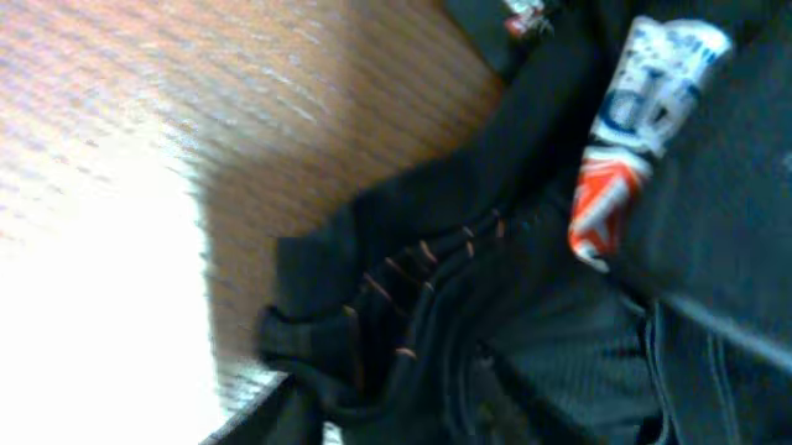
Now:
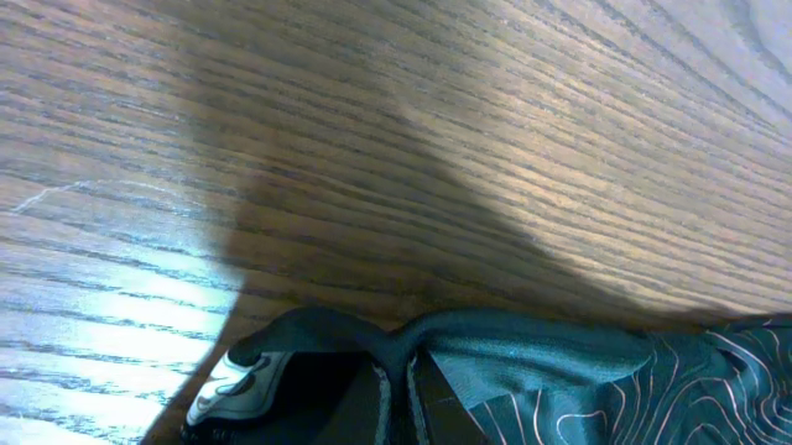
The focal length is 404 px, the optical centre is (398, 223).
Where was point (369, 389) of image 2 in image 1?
on the gripper
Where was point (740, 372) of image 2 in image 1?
out of view
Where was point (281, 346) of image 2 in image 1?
moved
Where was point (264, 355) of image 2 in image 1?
moved
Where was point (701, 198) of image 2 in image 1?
out of view
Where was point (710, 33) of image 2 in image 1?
out of view
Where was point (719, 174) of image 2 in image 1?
out of view
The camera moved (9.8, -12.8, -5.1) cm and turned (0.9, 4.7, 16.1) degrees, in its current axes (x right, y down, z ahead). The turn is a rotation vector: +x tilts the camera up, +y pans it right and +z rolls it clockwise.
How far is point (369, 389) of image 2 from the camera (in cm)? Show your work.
Same point in image 1: it moves with the camera, so can't triangulate
Estimated depth ≈ 7.0 cm
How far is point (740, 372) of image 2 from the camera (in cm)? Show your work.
Same point in image 1: out of view, so can't triangulate
Estimated depth ≈ 23.6 cm
